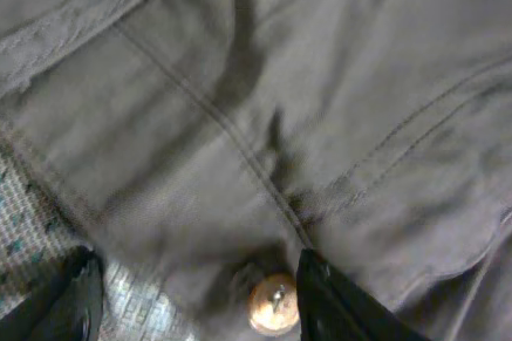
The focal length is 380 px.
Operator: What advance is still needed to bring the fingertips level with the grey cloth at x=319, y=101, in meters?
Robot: 0.041 m
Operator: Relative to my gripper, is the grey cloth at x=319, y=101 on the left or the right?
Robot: right
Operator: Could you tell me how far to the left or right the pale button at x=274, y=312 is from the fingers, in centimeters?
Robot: right: 2.0 cm
